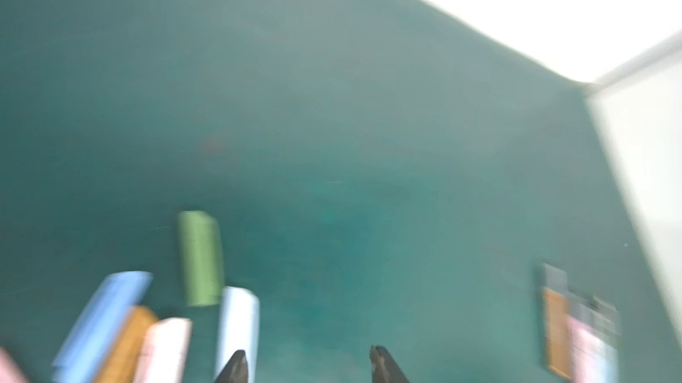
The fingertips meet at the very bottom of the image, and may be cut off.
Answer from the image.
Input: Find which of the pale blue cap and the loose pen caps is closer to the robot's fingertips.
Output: Looking at the pale blue cap and the loose pen caps, the one closer to the robot's fingers is the pale blue cap.
